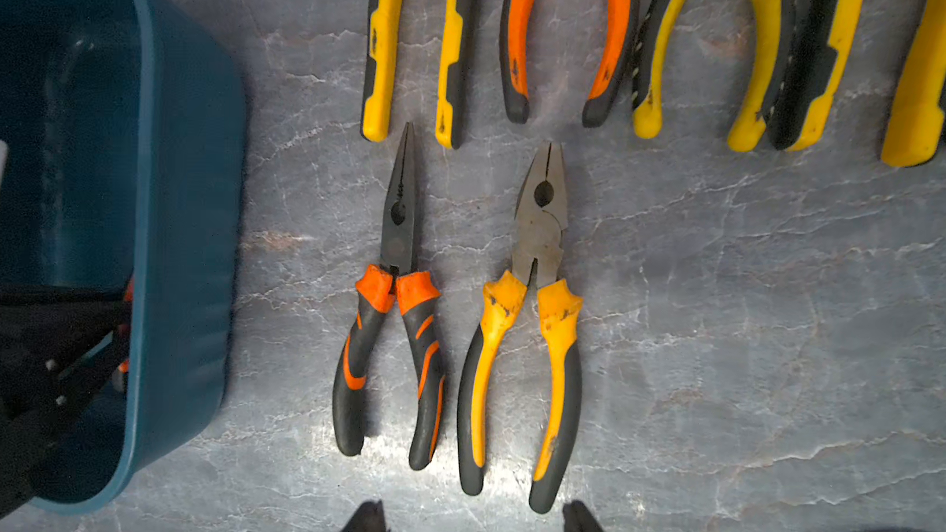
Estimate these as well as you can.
Input: Would a leftward move of the gripper carry it away from the dark teal storage box at (62, 59)? Format: JSON
Output: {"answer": false}
Input: Hey, are your fingertips off to the left of the yellow-handled pliers at (543, 201)? Format: JSON
Output: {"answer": true}
Input: If the gripper has to get away from the dark teal storage box at (62, 59), which way should it move vertically in the image, down or up? Format: JSON
Output: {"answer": "down"}
Input: Relative to the photo, should the dark teal storage box at (62, 59) be pushed down or up so it arrives at the yellow-handled pliers at (543, 201)? Format: JSON
Output: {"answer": "down"}
